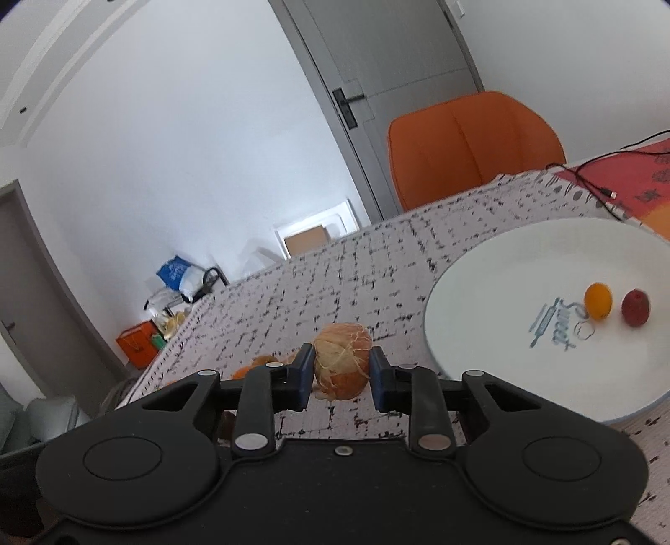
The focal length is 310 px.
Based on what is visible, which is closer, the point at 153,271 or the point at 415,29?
the point at 415,29

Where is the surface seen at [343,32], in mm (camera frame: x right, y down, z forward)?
(-3, -1281, 1270)

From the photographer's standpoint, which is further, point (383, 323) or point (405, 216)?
point (405, 216)

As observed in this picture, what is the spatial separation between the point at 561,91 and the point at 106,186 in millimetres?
2592

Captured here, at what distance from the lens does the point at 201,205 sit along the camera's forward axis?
174.2 cm

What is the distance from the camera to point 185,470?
43mm

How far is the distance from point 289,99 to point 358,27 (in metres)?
0.55

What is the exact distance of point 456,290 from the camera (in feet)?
0.76

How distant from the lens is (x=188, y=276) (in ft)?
5.83

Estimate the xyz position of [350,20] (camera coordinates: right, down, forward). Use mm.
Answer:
(32, -1351, 1234)

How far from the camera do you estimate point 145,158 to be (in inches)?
62.56

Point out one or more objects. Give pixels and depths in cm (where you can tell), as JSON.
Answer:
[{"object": "small orange fruit", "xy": [598, 301], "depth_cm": 16.0}, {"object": "peeled tangerine", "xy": [341, 362], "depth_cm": 12.4}, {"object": "small red fruit", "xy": [635, 307]}, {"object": "black cable", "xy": [593, 187]}, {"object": "red mat", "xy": [620, 176]}, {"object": "white plate", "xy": [494, 294], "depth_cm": 23.0}]

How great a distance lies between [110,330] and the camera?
2.12 m

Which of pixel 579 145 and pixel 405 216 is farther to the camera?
pixel 579 145

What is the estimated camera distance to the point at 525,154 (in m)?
0.65

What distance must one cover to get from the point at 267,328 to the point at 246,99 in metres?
1.57

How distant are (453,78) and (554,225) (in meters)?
1.58

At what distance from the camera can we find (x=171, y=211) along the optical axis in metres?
1.76
